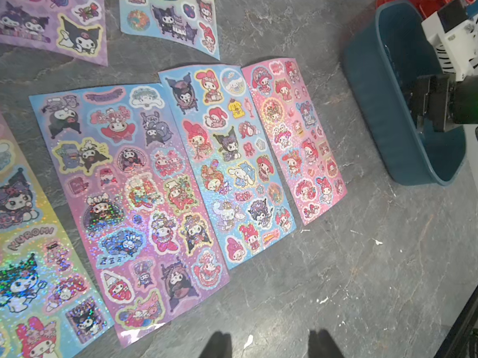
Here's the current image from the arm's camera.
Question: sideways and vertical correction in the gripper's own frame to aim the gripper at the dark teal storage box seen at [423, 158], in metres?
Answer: right by 0.202, then down by 0.043

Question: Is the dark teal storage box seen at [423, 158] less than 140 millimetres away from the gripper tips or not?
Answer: no

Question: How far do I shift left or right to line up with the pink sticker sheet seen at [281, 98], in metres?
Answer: right by 0.014

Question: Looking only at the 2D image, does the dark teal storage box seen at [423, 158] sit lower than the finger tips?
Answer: no

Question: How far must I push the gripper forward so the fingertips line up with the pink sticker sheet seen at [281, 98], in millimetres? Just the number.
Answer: 249

